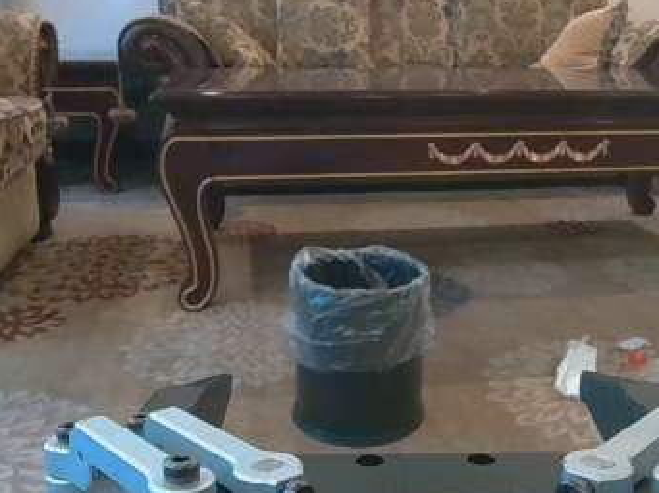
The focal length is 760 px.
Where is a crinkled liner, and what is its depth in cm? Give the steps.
Position in the image: (359, 318)
Edges: (291, 308), (428, 308)
Span in pixels = 428 - 291 = 137 px
True span ≈ 21.9 cm
Depth = focal length * true span / span in pixels = 760 * 21.9 / 137 = 121.5 cm
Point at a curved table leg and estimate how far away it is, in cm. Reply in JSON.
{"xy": [642, 203], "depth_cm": 271.8}
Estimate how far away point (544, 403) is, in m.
1.374
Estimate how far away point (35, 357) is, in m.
1.528
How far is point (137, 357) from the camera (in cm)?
153.5
